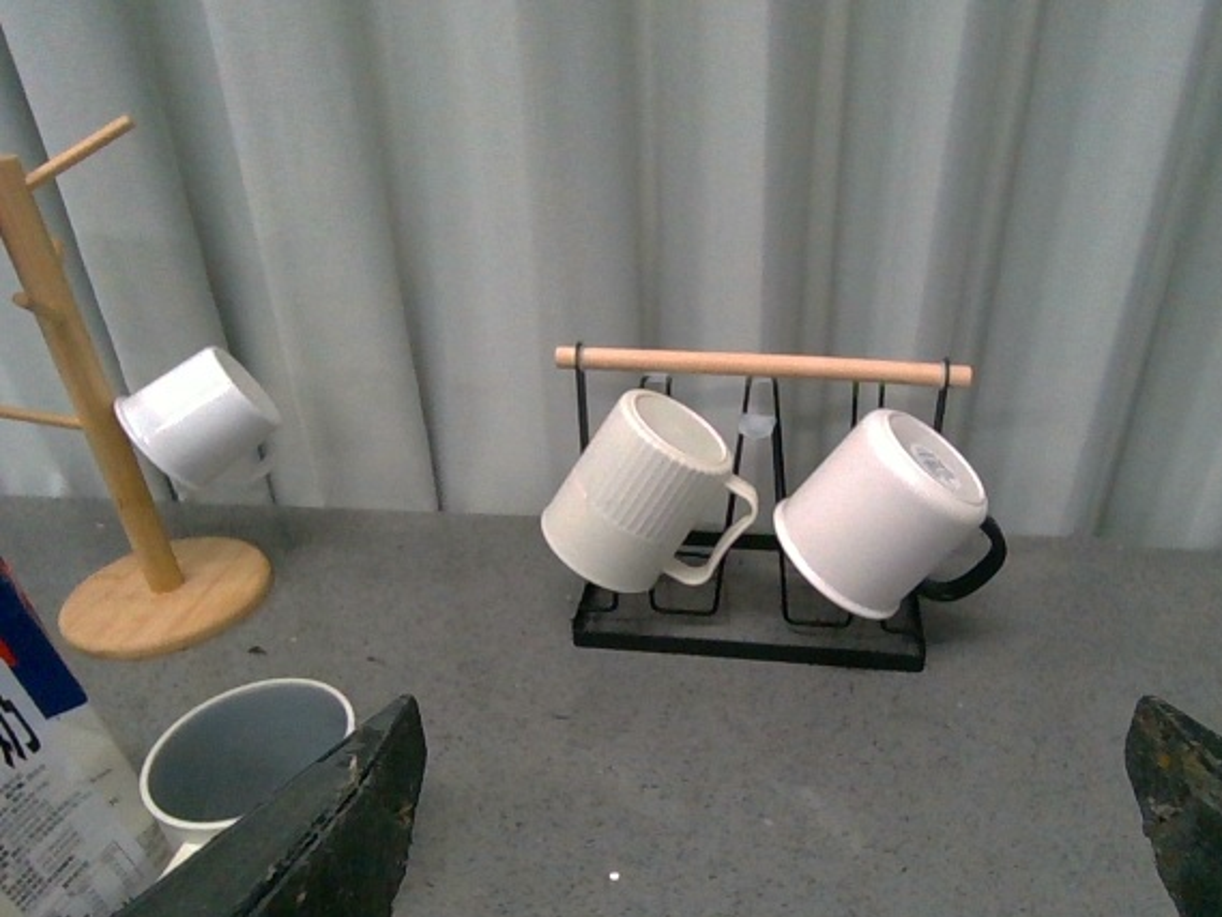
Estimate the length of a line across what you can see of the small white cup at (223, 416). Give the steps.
Actual span ≈ 7.8 cm
Edge pixels: (151, 459), (265, 393)
Span in the image = √((265 − 151)² + (459 − 393)²) = 132 px
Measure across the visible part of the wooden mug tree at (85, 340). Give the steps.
Actual span ≈ 28.6 cm
Edge pixels: (33, 171), (180, 647)
Span in the image = √((180 − 33)² + (647 − 171)²) = 498 px
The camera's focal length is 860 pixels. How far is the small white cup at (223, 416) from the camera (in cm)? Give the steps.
Depth = focal length × actual span ÷ span in the image = 860 × 7.8 ÷ 132 = 50.8 cm
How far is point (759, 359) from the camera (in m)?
0.51
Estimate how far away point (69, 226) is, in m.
0.59
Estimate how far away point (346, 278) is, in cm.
59.8
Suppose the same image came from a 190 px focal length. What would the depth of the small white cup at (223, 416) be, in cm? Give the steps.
Depth = focal length × actual span ÷ span in the image = 190 × 7.8 ÷ 132 = 11.2 cm
